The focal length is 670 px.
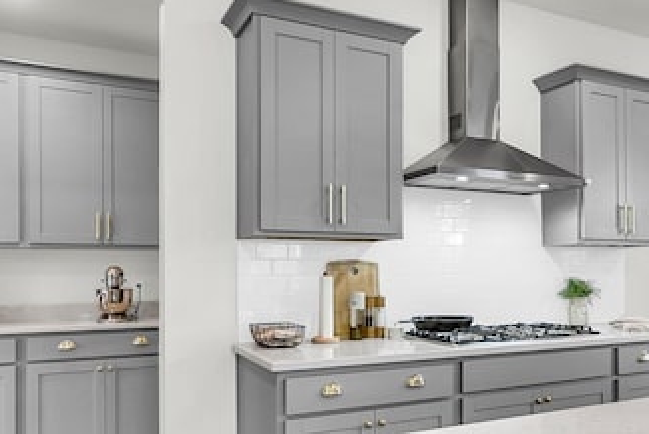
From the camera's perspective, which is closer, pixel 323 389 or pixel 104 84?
pixel 323 389

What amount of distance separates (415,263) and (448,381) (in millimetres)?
883

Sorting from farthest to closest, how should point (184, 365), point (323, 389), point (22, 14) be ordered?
point (22, 14) > point (184, 365) > point (323, 389)

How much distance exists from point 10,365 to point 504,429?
3491mm

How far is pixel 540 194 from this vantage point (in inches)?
154

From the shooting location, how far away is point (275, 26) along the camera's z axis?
116 inches

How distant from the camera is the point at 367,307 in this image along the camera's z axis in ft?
10.8

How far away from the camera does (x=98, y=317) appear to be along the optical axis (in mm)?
4802

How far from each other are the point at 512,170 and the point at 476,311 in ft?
2.88

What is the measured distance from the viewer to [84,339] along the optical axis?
421 cm

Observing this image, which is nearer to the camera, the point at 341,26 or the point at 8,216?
the point at 341,26

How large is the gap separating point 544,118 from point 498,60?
51 cm

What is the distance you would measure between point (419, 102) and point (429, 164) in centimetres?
52

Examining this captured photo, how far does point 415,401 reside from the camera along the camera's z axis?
273 centimetres

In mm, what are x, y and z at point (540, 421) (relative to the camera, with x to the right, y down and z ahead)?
(459, 434, 1359)

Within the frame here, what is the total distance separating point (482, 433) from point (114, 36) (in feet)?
13.6

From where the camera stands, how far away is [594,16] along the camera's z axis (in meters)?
4.07

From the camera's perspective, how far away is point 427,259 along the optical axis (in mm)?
3580

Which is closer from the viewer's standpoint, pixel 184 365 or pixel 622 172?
pixel 184 365

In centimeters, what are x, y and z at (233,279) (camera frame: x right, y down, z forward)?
(-40, 29, 318)

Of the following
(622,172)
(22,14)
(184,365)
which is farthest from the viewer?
(22,14)

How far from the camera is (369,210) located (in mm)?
3091

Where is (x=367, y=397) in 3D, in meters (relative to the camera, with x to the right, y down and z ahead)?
(0.18, 0.72, 2.65)
